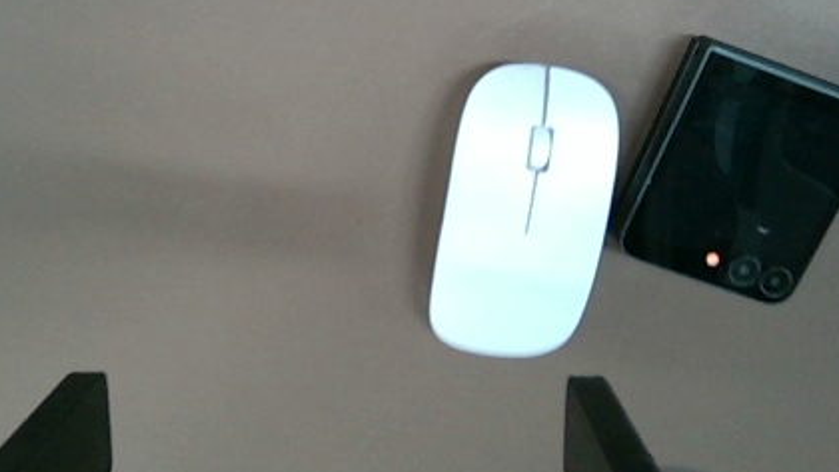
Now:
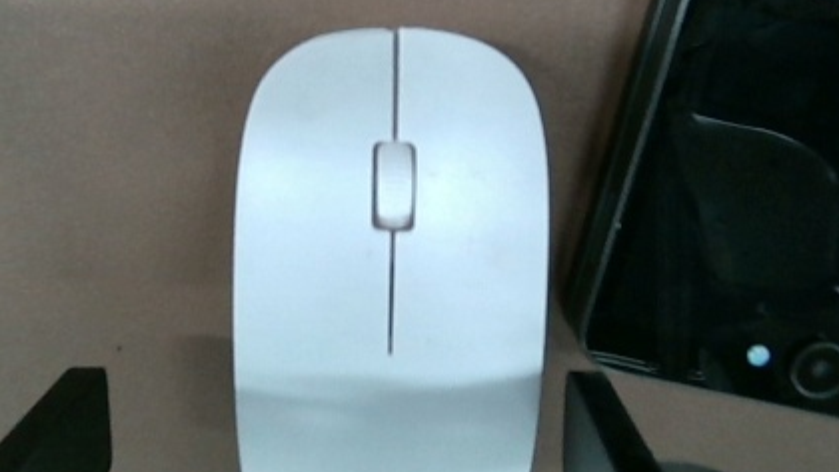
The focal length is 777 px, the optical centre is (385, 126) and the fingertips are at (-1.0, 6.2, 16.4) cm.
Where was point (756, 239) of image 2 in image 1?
[719, 197]
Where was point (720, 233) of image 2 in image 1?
[702, 192]
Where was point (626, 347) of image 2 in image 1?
[644, 248]
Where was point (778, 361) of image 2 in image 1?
[722, 263]
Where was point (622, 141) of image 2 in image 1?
[656, 137]
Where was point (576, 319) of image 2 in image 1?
[619, 231]
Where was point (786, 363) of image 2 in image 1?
[726, 265]
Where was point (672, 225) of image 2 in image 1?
[677, 184]
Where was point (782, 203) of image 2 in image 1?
[735, 180]
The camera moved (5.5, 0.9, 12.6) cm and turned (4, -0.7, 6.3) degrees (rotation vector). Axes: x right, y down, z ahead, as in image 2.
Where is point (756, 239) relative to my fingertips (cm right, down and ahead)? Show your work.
Same point in image 1: (719, 197)
Lens distortion: small, but there's too little parallax to triangulate reliably
Depth by eye ≈ 14.6 cm
Right of the camera = (x − centre x) × depth / focal length = (756 − 385) × 14.6 / 777 = 7.0 cm
Down from the camera = (y − centre y) × depth / focal length = (239 − 126) × 14.6 / 777 = 2.1 cm
From the fingertips = (right, down, depth) − fingertips = (7.0, 2.1, 14.6) − (-1.0, 6.2, 16.4) = (8.0, -4.1, -1.8) cm
Between the fingers? no
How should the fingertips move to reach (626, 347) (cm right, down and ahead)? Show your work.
Same point in image 1: (644, 248)
Lens distortion: small
With the camera's turn undone = (644, 248) rotated by (-4, 0.7, -6.3) degrees = (673, 274)
Shift in y = 274 − 347 = -73 px
Pixels from centre = 274 − 126 = 148 px
Depth = (focal length × move down − pixels from centre × move ahead) / shift = (777 × 0.9 − 148 × 12.6) / (-73) = (699.3 − 1864.8) / (-73) = -1165.5 / (-73) = 16.0 cm
Right of the camera = (x − centre x) × depth / focal length = (626 − 385) × 16.0 / 777 = 5.0 cm
Down from the camera = (y − centre y) × depth / focal length = (347 − 126) × 16.0 / 777 = 4.6 cm
From the fingertips = (right, down, depth) − fingertips = (5.0, 4.6, 16.0) − (-1.0, 6.2, 16.4) = (6.0, -1.6, -0.4) cm
Between the fingers? no
